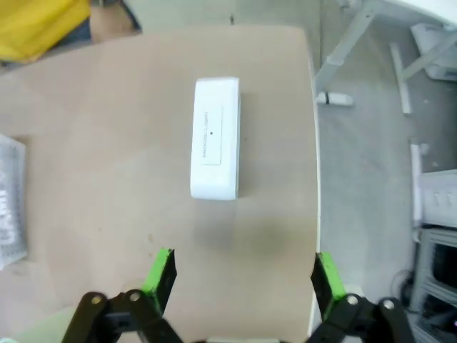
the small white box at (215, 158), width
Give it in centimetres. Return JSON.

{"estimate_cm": 4.8}

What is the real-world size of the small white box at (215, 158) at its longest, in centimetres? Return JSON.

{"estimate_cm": 13.2}

